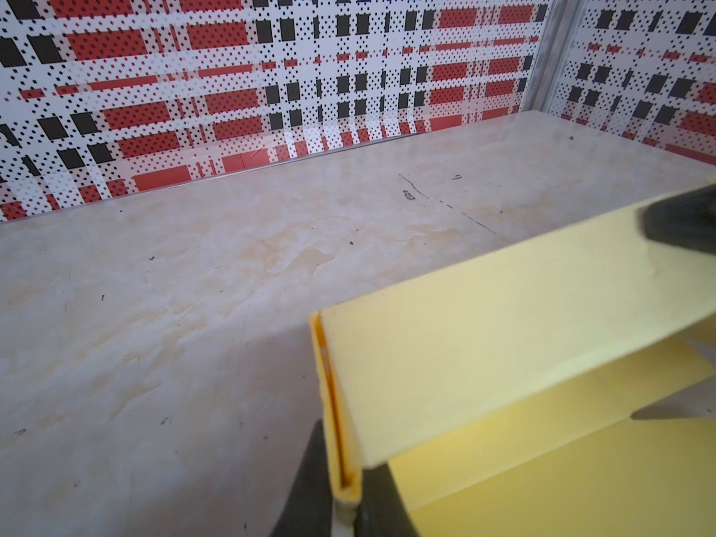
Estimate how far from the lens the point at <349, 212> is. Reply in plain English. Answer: It's about 320 mm away.
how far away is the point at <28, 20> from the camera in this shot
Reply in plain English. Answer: Somewhere near 273 mm.
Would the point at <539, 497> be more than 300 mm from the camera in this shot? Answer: no
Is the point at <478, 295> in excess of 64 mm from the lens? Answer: yes
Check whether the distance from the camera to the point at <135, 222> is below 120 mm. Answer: no
